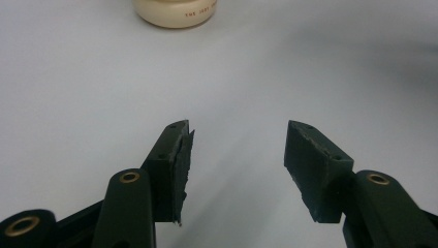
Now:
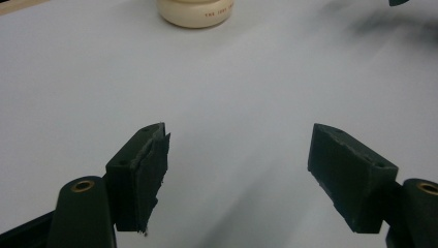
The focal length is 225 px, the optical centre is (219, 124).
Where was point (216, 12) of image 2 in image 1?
[197, 12]
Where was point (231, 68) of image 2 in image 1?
[214, 74]
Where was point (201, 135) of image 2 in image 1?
hidden
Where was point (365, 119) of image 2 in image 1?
[351, 129]
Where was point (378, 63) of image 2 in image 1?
[365, 67]
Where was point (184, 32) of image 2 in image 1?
[163, 33]
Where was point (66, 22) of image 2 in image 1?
[32, 20]
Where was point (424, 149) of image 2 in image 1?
[408, 161]
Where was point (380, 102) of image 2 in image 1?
[367, 110]
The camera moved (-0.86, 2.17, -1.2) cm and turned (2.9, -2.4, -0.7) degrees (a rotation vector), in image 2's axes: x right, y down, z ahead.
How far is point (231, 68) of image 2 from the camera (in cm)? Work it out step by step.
Same point in image 1: (214, 74)
Lens distortion: small
Corrected for the turn = (214, 74) rotated by (-2.9, 2.4, 0.7) degrees = (224, 86)
Parallax in y = 86 − 68 = 18 px
Pixels from centre = 86 − 124 = -38 px
Depth = (focal length × move down − pixels from centre × move ahead) ÷ parallax = (225 × 2.17 − (-38) × (-1.2)) ÷ 18 = (488.25 − 45.6) ÷ 18 = 442.65 ÷ 18 = 24.6 cm
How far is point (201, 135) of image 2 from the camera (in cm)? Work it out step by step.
Same point in image 1: hidden, so can't triangulate
Depth by eye ≈ 19.4 cm
